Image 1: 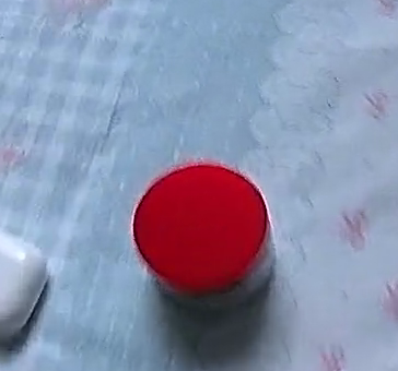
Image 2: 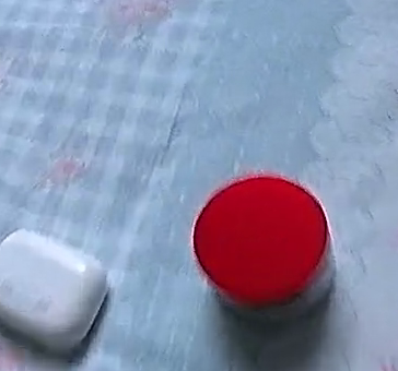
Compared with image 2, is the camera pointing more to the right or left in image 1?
right
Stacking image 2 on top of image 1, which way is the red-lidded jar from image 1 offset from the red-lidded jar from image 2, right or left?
left
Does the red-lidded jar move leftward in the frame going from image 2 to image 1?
yes
